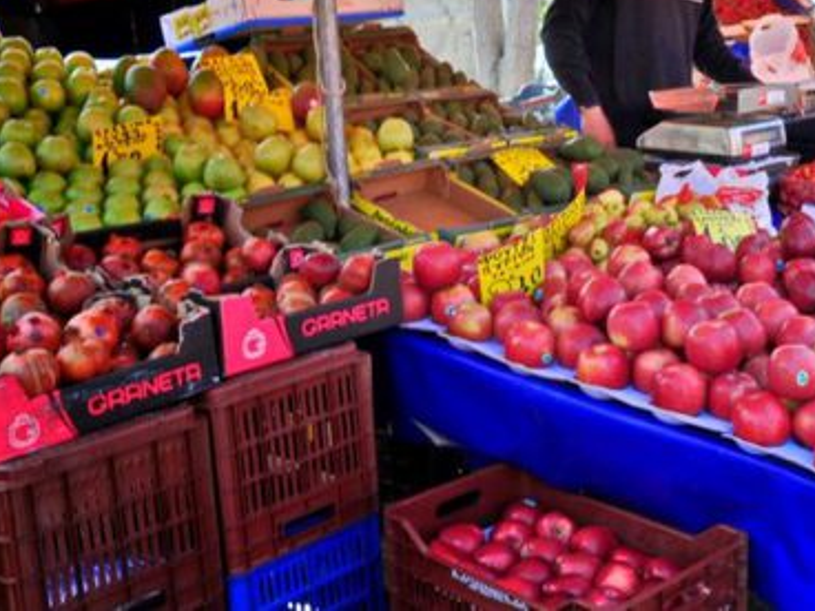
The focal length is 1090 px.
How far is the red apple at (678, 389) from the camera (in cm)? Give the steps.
Edges: (649, 390), (707, 390)
Physical size ≈ 12.3 cm
Size in pixels = 707 − 649 = 58 px
Distance = focal length × physical size ÷ size in pixels = 1090 × 12.3 ÷ 58 = 231.2 cm
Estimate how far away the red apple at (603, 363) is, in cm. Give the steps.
Edges: (576, 366), (630, 366)
Physical size ≈ 12.2 cm
Size in pixels = 630 − 576 = 54 px
Distance = focal length × physical size ÷ size in pixels = 1090 × 12.2 ÷ 54 = 246.3 cm
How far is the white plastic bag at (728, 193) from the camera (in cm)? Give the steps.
Edges: (659, 171), (769, 201)
Physical size ≈ 38.3 cm
Size in pixels = √((769 − 659)² + (201 − 171)²) = 114 px
Distance = focal length × physical size ÷ size in pixels = 1090 × 38.3 ÷ 114 = 366.2 cm
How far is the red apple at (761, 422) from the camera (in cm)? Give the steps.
Edges: (730, 418), (791, 418)
Physical size ≈ 12.0 cm
Size in pixels = 791 − 730 = 61 px
Distance = focal length × physical size ÷ size in pixels = 1090 × 12.0 ÷ 61 = 214.4 cm
